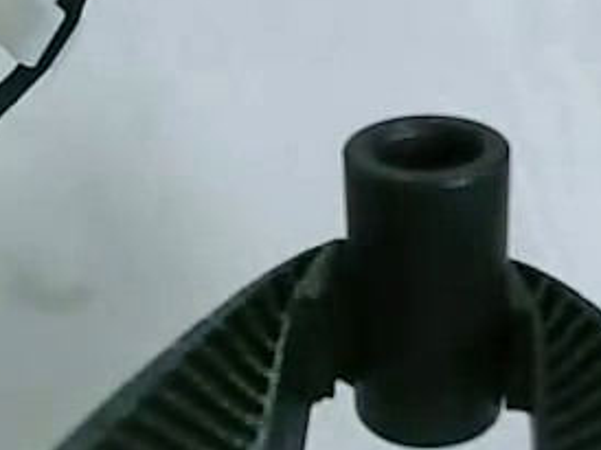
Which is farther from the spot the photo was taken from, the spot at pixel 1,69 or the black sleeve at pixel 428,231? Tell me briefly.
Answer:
The spot at pixel 1,69, by depth.
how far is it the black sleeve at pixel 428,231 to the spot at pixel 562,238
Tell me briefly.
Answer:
About 103 millimeters, straight-line.
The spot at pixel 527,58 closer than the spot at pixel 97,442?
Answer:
No.
